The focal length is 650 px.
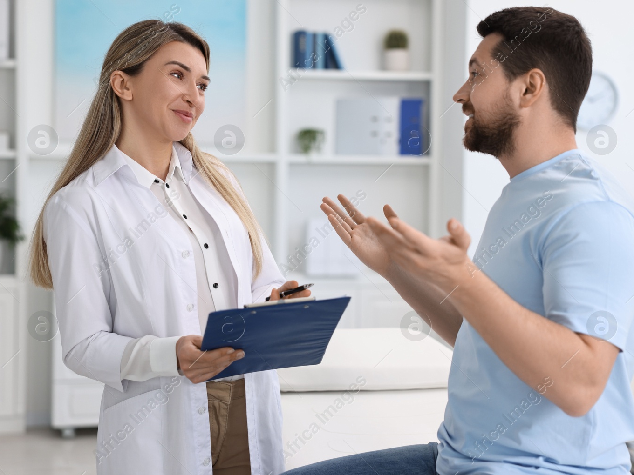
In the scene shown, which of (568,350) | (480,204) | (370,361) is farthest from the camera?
(480,204)

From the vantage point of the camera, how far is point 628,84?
3.45 meters

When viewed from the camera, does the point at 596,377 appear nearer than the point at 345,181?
Yes

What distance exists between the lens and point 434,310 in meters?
1.41

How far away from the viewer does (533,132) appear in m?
1.21

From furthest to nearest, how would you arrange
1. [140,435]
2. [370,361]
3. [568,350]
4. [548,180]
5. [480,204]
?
1. [480,204]
2. [370,361]
3. [140,435]
4. [548,180]
5. [568,350]

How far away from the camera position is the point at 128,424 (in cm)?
134

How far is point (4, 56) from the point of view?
325 centimetres

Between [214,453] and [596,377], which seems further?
[214,453]

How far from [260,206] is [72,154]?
2.28 m

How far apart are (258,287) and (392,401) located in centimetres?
85

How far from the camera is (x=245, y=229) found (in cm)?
158

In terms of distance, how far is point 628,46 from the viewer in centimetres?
344

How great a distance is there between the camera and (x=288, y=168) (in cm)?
381

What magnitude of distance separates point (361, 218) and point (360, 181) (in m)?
2.42

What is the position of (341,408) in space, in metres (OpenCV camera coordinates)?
(0.08, 0.56, 2.14)

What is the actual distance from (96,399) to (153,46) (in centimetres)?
234

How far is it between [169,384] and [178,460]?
0.51 ft

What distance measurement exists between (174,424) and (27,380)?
8.26 feet

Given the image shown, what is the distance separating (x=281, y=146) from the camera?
3.58 metres

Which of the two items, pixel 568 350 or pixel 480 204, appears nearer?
pixel 568 350

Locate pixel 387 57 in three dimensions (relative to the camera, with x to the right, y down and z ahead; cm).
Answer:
(41, -104, 373)

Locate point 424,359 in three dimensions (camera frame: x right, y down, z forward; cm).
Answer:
(40, 45, 240)
